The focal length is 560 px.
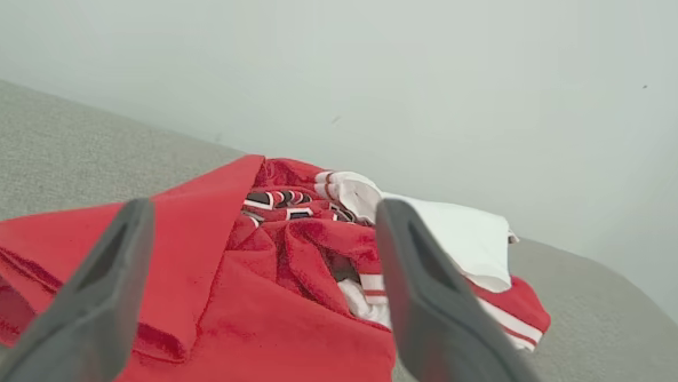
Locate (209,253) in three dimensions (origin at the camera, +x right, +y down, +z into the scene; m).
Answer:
(-0.060, 0.029, 0.253)

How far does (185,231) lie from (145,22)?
13.88 inches

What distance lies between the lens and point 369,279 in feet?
1.055

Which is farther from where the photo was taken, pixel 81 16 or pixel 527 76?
pixel 527 76

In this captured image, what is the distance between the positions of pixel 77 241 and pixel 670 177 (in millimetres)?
885

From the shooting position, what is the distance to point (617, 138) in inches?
31.83

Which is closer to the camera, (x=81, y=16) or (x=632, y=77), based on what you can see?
(x=81, y=16)

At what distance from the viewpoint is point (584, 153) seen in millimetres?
806

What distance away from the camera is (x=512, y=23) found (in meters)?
0.656

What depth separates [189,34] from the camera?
1.790ft

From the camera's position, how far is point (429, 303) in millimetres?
82

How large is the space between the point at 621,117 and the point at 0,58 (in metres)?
0.757

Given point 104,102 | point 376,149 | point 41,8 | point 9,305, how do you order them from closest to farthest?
1. point 9,305
2. point 41,8
3. point 104,102
4. point 376,149

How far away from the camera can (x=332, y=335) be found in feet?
0.855

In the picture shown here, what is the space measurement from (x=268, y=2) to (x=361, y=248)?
33.4 centimetres

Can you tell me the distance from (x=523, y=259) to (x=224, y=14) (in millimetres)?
378

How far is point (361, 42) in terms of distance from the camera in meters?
0.611

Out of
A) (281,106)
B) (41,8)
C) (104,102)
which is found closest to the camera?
(41,8)

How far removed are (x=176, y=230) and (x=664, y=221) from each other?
894 mm

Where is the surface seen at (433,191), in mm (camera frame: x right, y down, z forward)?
(122, 0, 765)

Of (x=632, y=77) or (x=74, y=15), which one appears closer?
(x=74, y=15)

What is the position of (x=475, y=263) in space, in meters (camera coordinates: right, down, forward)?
(0.080, 0.043, 0.352)

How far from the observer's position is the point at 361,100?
65.3 centimetres
